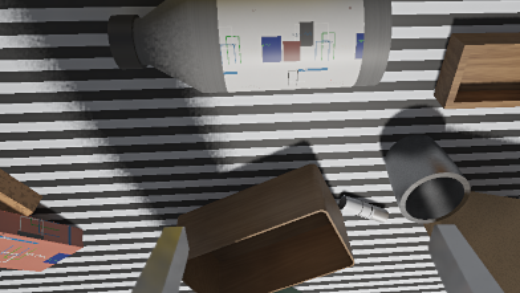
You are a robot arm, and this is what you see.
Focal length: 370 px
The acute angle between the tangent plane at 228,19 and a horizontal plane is 38 deg.
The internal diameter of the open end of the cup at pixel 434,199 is 4.6 cm.
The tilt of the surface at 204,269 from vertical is 0 deg.
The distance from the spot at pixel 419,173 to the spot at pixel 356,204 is 8.5 cm.
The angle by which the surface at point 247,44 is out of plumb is 76 deg.
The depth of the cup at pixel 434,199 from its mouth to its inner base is 5.2 cm.
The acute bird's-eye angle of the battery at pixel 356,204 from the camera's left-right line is 24 deg.
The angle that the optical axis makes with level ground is 55 deg.
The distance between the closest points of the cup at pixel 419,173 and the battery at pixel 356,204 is 3.6 cm.
